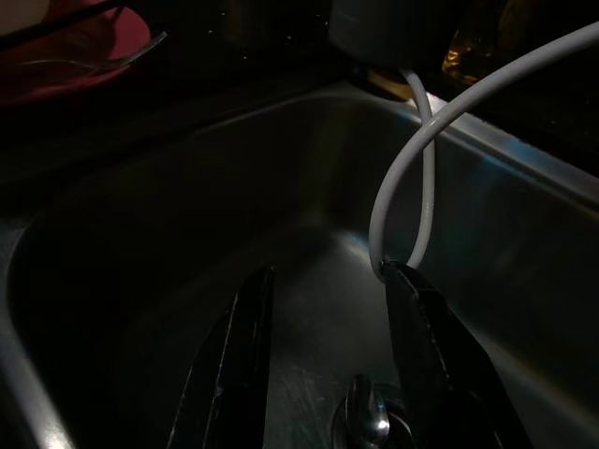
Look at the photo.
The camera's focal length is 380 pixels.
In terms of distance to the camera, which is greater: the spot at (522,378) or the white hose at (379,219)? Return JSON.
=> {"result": "spot at (522,378)"}
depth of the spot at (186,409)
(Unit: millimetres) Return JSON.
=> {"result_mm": 64}
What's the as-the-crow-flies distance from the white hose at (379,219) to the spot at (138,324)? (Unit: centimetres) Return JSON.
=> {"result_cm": 24}
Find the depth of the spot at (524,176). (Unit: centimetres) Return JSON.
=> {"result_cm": 31}
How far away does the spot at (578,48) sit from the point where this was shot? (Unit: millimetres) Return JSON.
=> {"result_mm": 210}
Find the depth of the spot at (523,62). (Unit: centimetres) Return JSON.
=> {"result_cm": 21}
